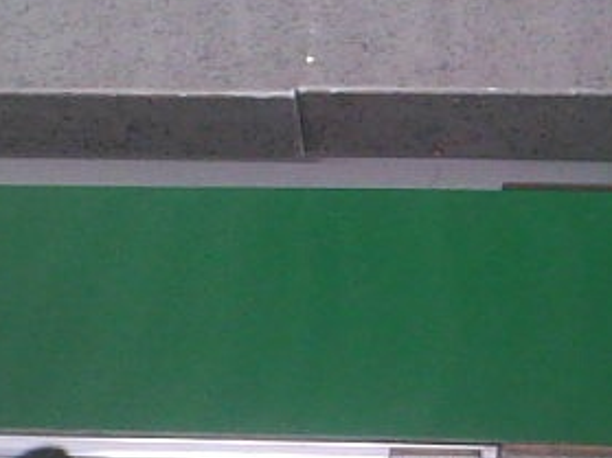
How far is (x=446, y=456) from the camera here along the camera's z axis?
1.263 feet

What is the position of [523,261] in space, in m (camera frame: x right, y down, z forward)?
(0.093, 0.014, 0.454)

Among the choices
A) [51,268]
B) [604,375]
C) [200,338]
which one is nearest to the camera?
[604,375]

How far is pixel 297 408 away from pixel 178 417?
1.73 inches

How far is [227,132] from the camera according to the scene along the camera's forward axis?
21.61 inches

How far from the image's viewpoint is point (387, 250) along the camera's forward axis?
18.45 inches

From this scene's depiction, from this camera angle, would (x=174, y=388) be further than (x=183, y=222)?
No

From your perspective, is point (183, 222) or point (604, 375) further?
point (183, 222)

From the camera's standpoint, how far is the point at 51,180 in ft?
1.913

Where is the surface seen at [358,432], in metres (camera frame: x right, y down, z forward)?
(0.019, 0.074, 0.394)

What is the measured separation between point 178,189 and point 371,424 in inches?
6.75

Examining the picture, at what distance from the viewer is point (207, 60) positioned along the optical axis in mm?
561

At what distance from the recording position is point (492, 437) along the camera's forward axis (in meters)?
0.385

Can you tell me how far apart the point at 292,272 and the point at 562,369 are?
0.124 meters

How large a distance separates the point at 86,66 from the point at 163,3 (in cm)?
7.2

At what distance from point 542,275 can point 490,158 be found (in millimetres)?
107

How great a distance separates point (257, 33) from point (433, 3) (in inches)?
3.85

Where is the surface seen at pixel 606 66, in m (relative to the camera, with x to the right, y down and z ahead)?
(0.149, -0.081, 0.523)

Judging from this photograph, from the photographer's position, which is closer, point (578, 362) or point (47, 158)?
point (578, 362)

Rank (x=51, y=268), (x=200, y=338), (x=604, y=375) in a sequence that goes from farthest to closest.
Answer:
1. (x=51, y=268)
2. (x=200, y=338)
3. (x=604, y=375)

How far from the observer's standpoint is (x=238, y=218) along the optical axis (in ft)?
1.625

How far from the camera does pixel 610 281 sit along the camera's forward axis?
0.439 metres

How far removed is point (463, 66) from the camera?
53.5cm
